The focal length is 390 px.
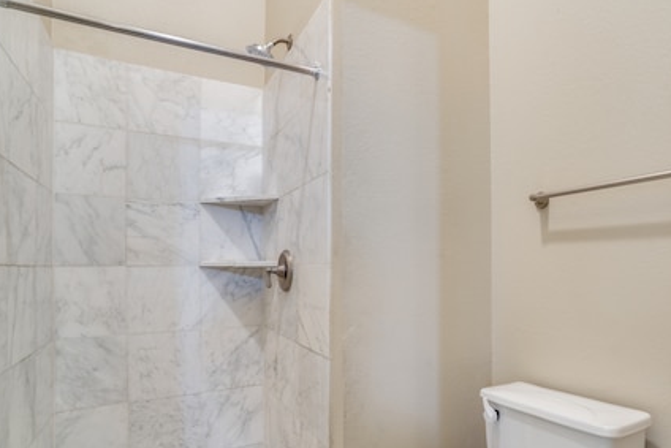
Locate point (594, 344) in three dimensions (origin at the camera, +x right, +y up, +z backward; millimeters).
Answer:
(705, -327, -953)

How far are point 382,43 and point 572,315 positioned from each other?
0.99 m

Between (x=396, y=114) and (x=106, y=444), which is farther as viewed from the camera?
(x=106, y=444)

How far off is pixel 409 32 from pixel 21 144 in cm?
124

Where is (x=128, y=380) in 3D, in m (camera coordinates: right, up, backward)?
(-0.86, -0.68, -1.72)

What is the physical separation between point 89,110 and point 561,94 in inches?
70.3

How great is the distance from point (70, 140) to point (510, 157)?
5.59ft

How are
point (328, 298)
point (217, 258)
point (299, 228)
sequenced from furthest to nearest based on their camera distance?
point (217, 258) → point (299, 228) → point (328, 298)

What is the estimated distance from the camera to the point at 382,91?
125 cm

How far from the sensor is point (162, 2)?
80.0 inches

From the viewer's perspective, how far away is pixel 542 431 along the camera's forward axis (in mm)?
873

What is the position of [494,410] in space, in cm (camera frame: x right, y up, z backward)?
(45, -52, -99)

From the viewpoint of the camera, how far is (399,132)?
1.26m

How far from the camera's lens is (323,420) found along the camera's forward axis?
1.20m

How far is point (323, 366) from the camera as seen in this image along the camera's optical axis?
1.22m

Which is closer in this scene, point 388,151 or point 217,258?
point 388,151

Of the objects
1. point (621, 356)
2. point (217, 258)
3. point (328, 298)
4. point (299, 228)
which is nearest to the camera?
point (621, 356)

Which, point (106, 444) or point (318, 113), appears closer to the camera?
point (318, 113)

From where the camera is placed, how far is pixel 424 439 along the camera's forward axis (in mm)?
1157

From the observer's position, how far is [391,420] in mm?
1126

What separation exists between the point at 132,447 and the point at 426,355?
4.46 feet

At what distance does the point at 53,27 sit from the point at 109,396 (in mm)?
1496

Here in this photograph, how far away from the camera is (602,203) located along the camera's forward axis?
0.99m
